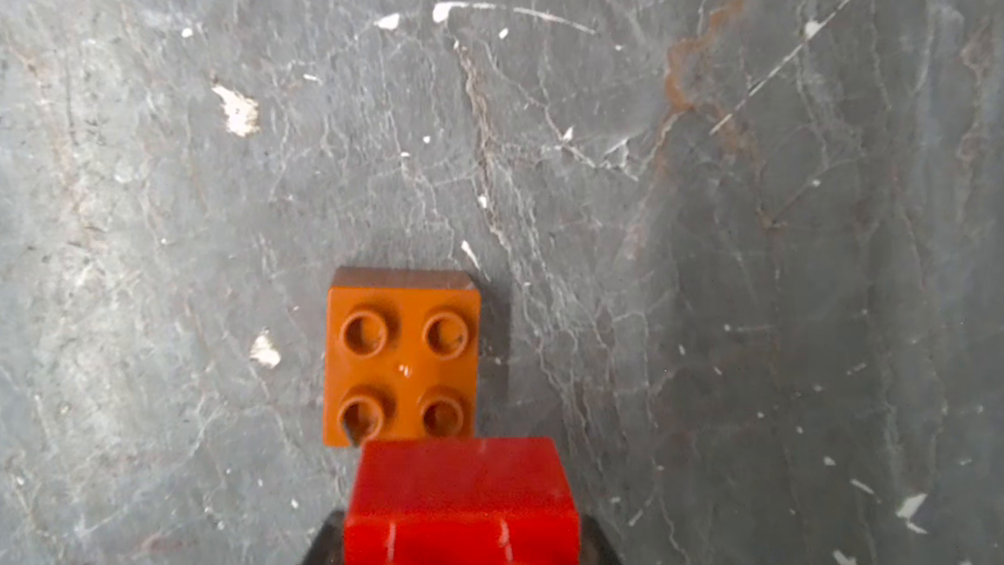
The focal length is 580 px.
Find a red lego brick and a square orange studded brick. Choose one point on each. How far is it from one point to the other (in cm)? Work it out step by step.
Red lego brick: pixel (464, 515), depth ≈ 7.7 cm
Square orange studded brick: pixel (400, 363), depth ≈ 11.6 cm
Offset across the image ≈ 1.6 cm
Depth offset = 11.6 - 7.7 = 3.9 cm
Total distance = √(offset across the image² + depth offset²) = √(1.6² + 3.9²) = 4.2 cm
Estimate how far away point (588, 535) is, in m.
0.081
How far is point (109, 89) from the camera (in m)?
0.127
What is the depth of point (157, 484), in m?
0.136
